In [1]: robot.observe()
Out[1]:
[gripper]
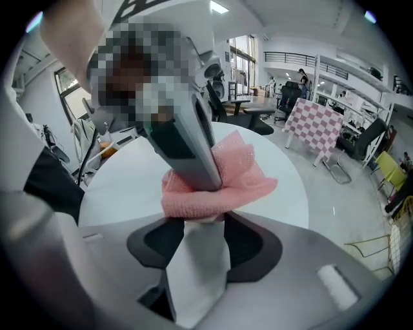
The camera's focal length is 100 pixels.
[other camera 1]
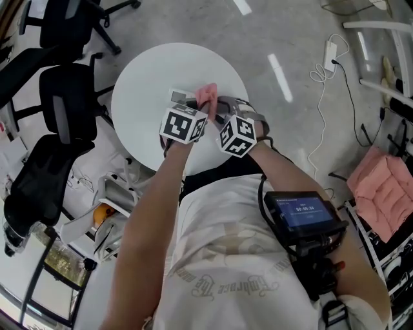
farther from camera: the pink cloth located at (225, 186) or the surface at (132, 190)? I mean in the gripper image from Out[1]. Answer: surface at (132, 190)
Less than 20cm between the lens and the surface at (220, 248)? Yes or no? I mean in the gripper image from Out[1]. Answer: yes
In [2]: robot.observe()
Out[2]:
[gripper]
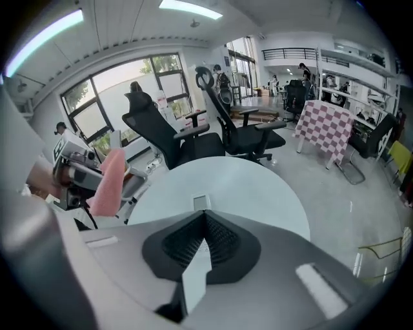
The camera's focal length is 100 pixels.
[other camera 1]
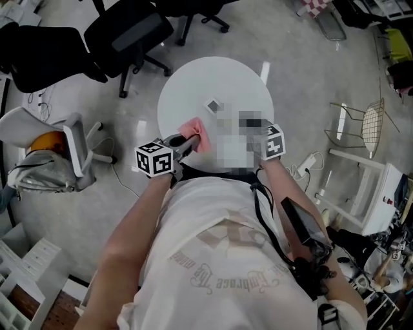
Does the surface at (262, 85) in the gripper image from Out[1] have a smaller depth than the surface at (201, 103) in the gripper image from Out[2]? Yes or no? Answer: no
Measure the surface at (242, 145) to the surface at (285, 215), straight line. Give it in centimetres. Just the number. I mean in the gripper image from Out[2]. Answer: 70.6
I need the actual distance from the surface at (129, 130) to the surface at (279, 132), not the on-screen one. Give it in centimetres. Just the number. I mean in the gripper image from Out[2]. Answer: 390.3
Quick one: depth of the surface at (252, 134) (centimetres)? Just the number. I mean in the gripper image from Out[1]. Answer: 26.4
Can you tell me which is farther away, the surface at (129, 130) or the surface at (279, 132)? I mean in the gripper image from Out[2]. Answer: surface at (129, 130)
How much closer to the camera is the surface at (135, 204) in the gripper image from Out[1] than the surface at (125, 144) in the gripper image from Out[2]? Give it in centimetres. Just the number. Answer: 215.7
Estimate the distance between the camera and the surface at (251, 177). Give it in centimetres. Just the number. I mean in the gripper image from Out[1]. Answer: 9.7
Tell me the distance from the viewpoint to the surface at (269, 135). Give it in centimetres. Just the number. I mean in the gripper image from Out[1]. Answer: 166.5
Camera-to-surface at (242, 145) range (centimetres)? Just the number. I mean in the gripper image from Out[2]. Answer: 81.2
